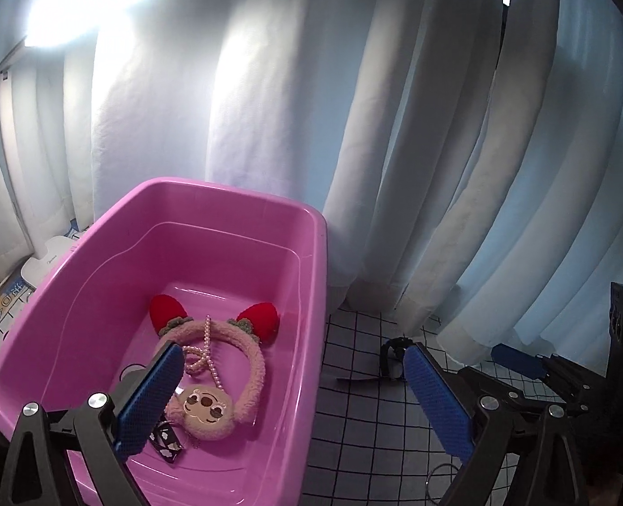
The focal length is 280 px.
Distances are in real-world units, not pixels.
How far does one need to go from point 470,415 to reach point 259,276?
1.187 feet

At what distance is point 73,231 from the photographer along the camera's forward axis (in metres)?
0.434

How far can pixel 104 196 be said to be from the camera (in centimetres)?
31.4

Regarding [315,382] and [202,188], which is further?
[202,188]

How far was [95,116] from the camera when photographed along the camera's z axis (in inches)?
9.34

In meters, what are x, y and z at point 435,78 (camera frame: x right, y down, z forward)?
(0.145, -0.202, 0.245)

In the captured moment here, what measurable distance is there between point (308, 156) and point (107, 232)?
0.251 metres

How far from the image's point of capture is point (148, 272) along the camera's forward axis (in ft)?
1.133

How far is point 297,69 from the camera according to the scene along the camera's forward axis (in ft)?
0.793

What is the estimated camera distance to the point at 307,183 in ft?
1.131

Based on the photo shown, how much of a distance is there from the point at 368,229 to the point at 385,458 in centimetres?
32.2

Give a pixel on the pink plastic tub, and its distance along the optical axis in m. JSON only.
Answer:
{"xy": [312, 289], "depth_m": 0.237}

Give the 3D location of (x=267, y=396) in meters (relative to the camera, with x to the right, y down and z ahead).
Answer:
(-0.055, 0.186, 0.317)

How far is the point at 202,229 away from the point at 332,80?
0.257 m

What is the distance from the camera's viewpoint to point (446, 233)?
0.353 metres

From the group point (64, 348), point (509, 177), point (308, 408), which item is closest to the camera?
point (308, 408)

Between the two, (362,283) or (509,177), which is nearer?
(509,177)

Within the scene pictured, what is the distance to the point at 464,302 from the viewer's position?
1.540ft
